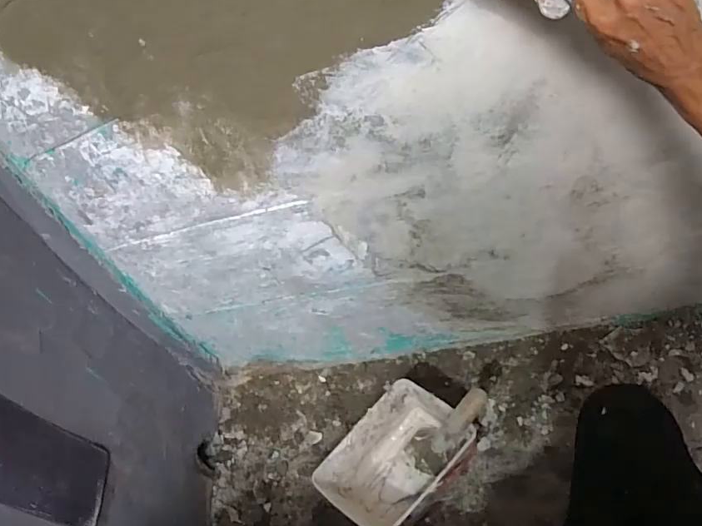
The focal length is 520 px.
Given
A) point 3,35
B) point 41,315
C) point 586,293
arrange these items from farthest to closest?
point 586,293 > point 41,315 > point 3,35

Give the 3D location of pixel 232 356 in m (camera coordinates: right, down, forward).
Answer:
(-0.249, 0.192, 1.038)

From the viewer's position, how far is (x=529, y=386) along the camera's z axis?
0.881 meters

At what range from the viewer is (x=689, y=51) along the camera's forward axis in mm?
291

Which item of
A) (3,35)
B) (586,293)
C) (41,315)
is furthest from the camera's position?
(586,293)

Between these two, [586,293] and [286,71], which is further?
[586,293]

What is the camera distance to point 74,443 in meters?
0.676

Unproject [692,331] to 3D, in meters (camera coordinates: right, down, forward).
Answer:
(0.635, 0.127, 0.804)

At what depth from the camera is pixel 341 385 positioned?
3.345ft

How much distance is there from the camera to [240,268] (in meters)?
0.790

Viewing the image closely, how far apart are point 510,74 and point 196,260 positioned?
1.756 feet

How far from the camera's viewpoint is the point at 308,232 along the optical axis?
71.3 centimetres

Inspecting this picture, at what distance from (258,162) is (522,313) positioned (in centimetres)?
52.8

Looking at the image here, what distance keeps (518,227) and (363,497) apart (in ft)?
1.817

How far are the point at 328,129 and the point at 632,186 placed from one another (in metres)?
0.395

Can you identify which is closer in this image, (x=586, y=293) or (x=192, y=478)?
(x=586, y=293)

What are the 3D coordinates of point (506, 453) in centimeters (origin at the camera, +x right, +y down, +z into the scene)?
(26.6, 33.7, 83.0)

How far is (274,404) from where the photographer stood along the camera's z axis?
1050mm

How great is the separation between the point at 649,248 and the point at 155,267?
2.575 ft

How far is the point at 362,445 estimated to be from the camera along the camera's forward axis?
849 mm

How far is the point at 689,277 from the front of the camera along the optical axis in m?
0.741

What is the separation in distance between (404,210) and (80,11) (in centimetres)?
46.8

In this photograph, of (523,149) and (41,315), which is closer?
(523,149)
